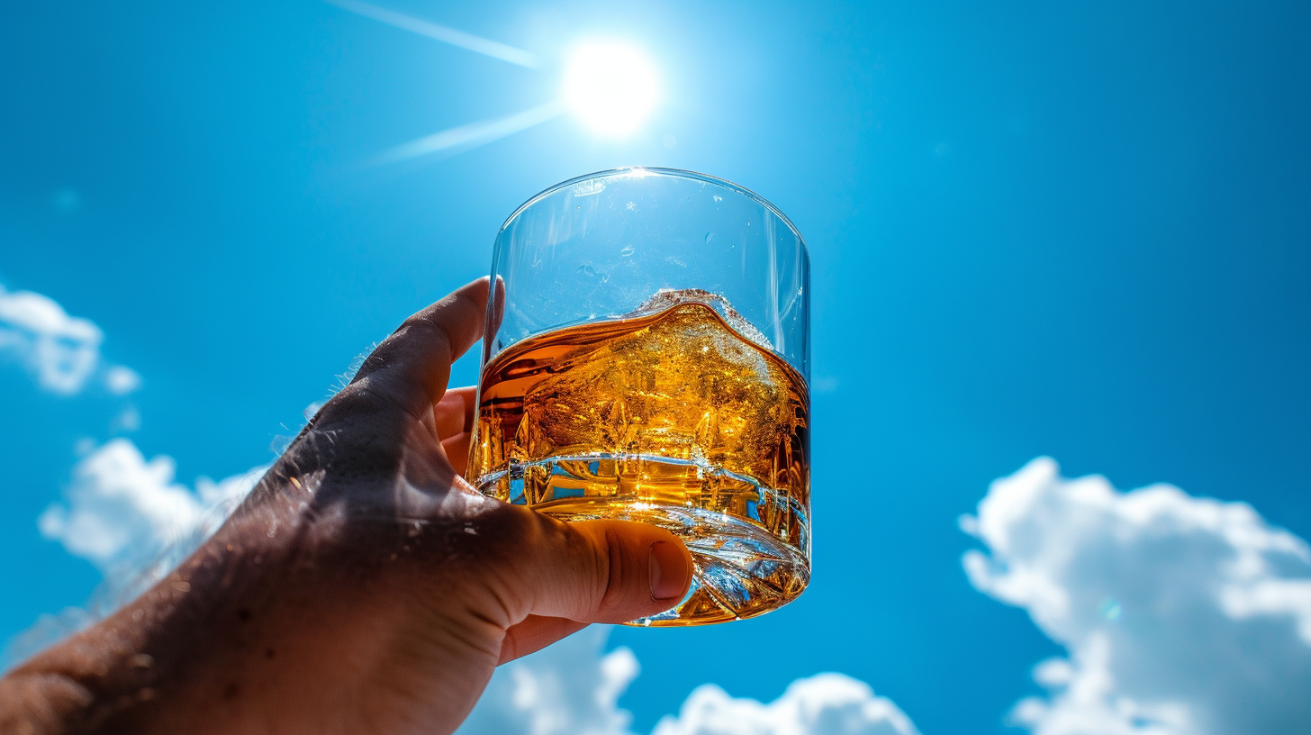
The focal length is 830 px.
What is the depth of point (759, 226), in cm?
22.1
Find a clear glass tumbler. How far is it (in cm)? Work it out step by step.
Location: (658, 376)
Edges: (583, 176), (745, 617)
Span in the image = sqrt((745 - 583)**2 + (617 - 176)**2) = 470 px
Physical span ~ 11.8 cm
Distance = focal length * physical span / span in the image = 830 * 11.8 / 470 = 20.8 cm
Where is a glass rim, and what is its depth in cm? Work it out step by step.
Location: (670, 174)
Edges: (505, 218), (796, 226)
Span in the image = sqrt((796 - 505)**2 + (226 - 218)**2) = 291 px
Physical span ~ 7.7 cm
Distance = focal length * physical span / span in the image = 830 * 7.7 / 291 = 22.0 cm
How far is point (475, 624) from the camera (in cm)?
18.6
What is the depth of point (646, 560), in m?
0.205
